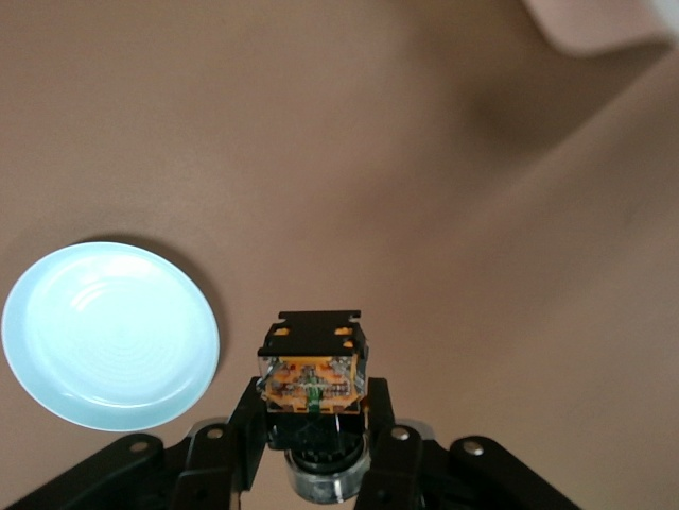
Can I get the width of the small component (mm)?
35

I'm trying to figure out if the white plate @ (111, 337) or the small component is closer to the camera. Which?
small component

